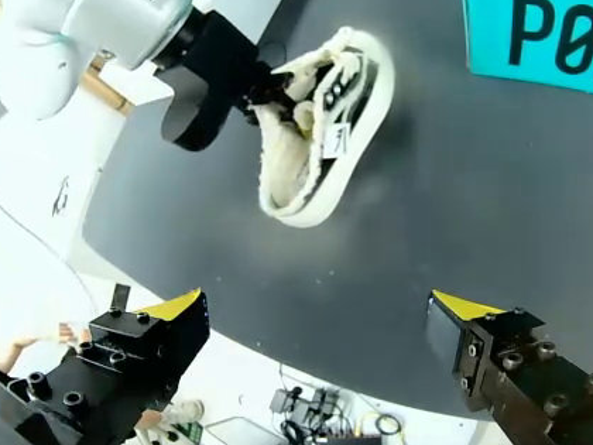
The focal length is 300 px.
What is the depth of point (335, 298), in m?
0.284
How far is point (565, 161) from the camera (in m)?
0.235
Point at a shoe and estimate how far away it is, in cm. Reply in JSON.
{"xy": [340, 84], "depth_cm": 28.0}
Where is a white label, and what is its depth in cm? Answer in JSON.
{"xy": [338, 132], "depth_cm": 27.8}
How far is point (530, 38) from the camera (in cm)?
22.6
